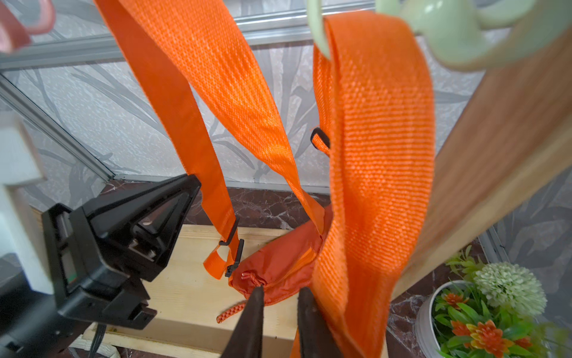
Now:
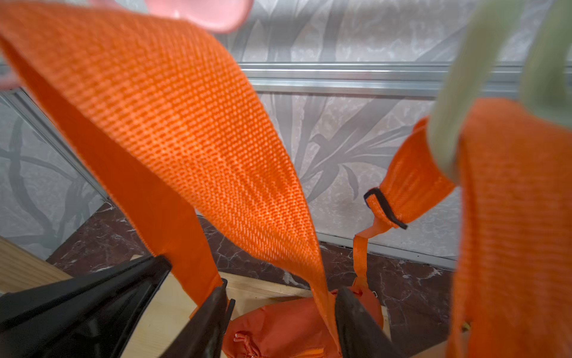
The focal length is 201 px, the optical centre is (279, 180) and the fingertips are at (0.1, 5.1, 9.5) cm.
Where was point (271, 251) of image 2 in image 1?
[250, 135]
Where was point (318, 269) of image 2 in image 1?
[288, 158]
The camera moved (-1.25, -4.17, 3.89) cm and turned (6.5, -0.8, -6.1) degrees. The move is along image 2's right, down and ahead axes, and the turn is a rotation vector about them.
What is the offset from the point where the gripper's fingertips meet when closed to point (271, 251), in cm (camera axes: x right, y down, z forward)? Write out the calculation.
In image 1: (250, 135)
Lens distortion: small, but non-square pixels can throw off triangulation
Estimated depth ≈ 9.7 cm
Right of the camera ≈ -0.4 cm
Down from the camera ≈ 3.2 cm
Offset = (right, down, depth) − fingertips = (-0.4, 3.2, 9.7) − (0.1, 5.1, 9.5) = (-0.5, -1.9, 0.2) cm
Between the fingers? maybe
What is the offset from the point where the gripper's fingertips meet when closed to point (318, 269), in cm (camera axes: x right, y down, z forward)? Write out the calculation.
In image 1: (288, 158)
Lens distortion: small, but non-square pixels can throw off triangulation
Estimated depth ≈ 10.0 cm
Right of the camera ≈ 2.0 cm
Down from the camera ≈ 4.1 cm
Offset = (right, down, depth) − fingertips = (2.0, 4.1, 10.0) − (0.1, 5.1, 9.5) = (1.9, -1.0, 0.5) cm
Between the fingers? maybe
